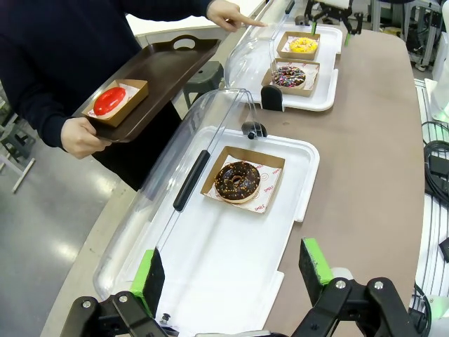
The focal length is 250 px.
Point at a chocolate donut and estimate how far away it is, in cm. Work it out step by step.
Pixel: (237, 182)
Opposite edges: (215, 182), (259, 182)
Apparent size = 259 - 215 = 44 px
Actual size ~ 9.2 cm
Depth = focal length * actual size / apparent size = 250 * 9.2 / 44 = 52.3 cm
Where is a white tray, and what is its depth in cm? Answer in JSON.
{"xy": [222, 249], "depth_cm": 46.8}
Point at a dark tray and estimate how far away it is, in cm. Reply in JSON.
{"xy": [167, 67], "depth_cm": 61.1}
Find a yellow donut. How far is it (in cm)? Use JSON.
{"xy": [303, 45], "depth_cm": 71.7}
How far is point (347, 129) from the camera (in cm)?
55.3
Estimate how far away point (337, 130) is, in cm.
55.8
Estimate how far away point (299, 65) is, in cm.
70.3
